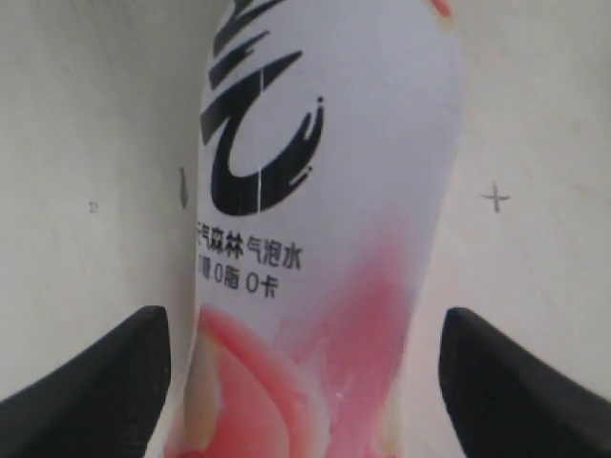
what's the in-plane offset to the pink-labelled bottle from the tool tip's line
0.7cm to the right; 6.0cm up
How far into the scene is the pink-labelled bottle, counting from the camera?
9.7cm
